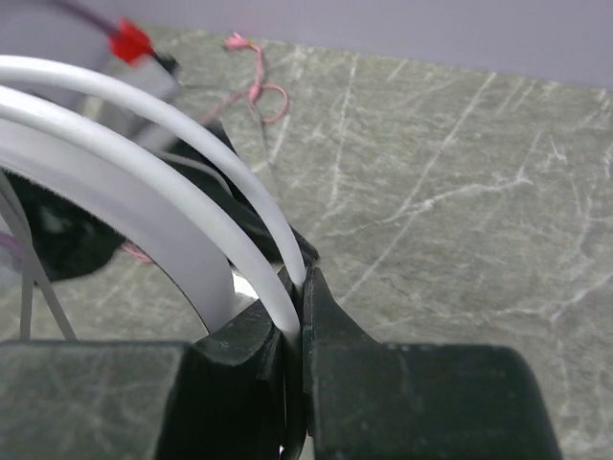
Depth to the surface at (514, 76), please. Tell me briefly.
62.0 centimeters or so.
How far are the surface at (442, 376) and the surface at (462, 186) from each other? Tell me briefly.
The distance is about 57.0 centimeters.
Which is the far one, the surface at (105, 249) or the surface at (462, 186)? Tell me briefly.
The surface at (462, 186) is further.
